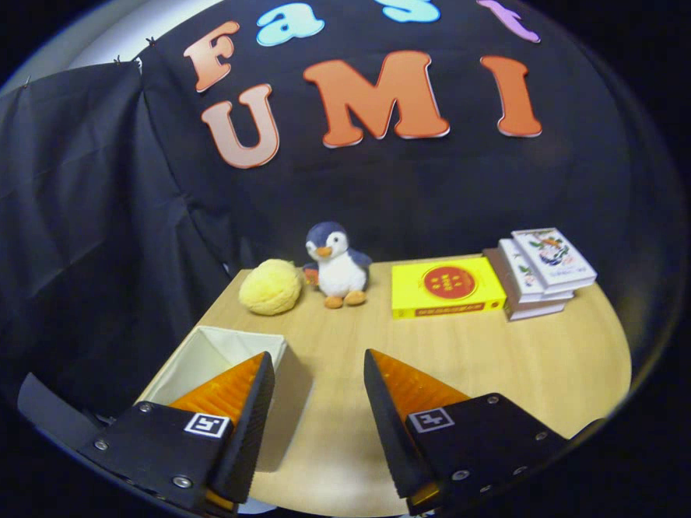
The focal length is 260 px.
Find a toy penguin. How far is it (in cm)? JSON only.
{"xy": [339, 267], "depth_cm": 57.7}
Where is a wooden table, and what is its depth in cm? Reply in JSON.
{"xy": [508, 358], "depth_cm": 31.5}
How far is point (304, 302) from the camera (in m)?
0.635
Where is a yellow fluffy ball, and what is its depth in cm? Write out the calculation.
Position in the image: (270, 286)
Edge pixels: (240, 287), (301, 287)
Apparent size = 301 - 240 = 61 px
Actual size ≈ 15.0 cm
Distance from the camera = focal length * actual size / apparent size = 260 * 15.0 / 61 = 63.9 cm
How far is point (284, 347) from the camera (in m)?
0.320
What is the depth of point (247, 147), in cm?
78.4
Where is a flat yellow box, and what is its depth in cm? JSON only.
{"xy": [446, 287], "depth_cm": 49.7}
